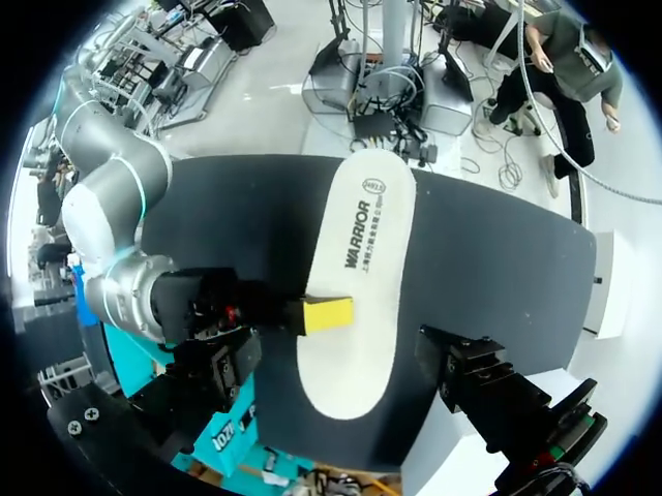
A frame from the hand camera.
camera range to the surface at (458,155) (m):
0.89
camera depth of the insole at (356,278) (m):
0.16
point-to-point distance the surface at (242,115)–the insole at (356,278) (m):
1.52
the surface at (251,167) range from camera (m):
0.36
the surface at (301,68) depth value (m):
1.09
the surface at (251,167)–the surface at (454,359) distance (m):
0.41
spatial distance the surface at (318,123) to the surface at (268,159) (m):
0.82
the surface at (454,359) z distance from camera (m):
0.07
